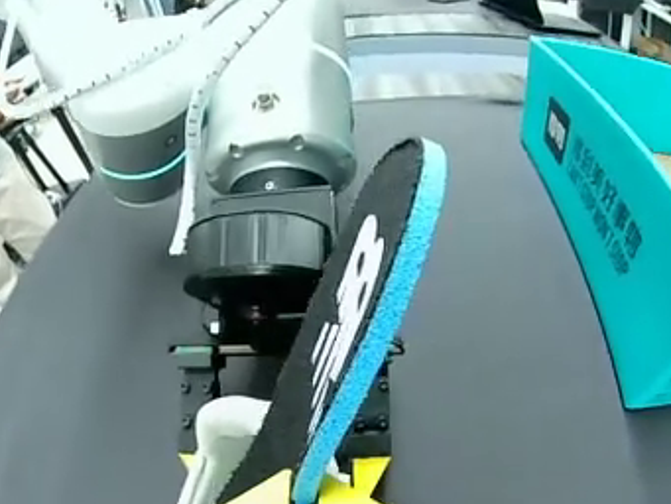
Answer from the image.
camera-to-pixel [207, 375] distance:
0.22 metres
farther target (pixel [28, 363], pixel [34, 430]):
pixel [28, 363]
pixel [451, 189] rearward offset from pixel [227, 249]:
0.26 metres
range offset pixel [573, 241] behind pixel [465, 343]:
0.05 metres
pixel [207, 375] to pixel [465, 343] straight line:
0.18 metres
